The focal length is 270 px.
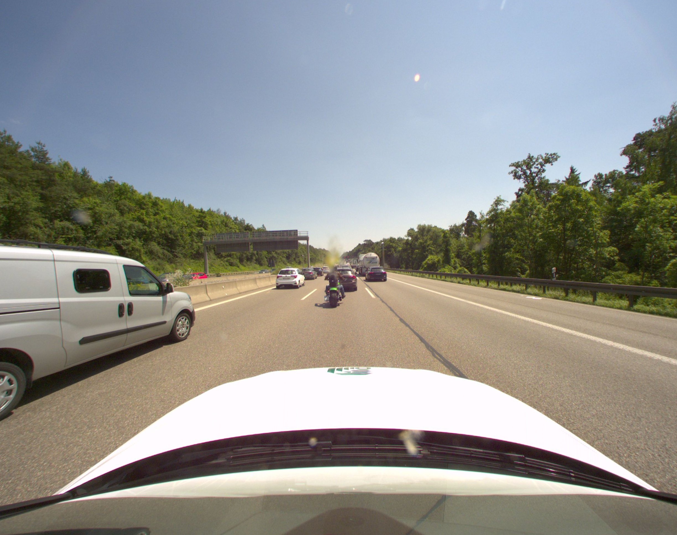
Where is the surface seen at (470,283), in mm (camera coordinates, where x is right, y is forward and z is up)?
(10215, 20441, -1247)

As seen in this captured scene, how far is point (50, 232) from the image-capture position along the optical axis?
35.2 m

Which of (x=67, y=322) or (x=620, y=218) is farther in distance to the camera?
(x=620, y=218)

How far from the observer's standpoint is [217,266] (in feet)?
236

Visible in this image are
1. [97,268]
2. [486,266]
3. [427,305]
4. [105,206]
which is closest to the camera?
[97,268]

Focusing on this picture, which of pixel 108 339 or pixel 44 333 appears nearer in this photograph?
pixel 44 333

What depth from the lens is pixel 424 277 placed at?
3187cm

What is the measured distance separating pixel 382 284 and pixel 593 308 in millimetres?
13638

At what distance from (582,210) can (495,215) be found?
500 inches

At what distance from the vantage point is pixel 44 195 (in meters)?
37.7

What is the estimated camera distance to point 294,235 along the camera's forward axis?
55852 millimetres

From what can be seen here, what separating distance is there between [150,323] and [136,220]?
178 ft

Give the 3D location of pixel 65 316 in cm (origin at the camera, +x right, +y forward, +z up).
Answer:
(-346, 350, -62)

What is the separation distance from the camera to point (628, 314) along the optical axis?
7.57 m

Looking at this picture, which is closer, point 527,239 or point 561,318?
point 561,318

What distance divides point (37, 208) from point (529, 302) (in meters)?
53.3

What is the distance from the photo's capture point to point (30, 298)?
317 cm

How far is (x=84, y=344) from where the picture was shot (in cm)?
372

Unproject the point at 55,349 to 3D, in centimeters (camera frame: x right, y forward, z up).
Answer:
(-345, 338, -99)

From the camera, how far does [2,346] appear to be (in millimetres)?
2874

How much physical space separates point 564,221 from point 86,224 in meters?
58.0

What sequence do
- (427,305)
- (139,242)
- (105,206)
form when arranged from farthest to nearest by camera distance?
(139,242) → (105,206) → (427,305)

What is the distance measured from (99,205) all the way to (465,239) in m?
77.1
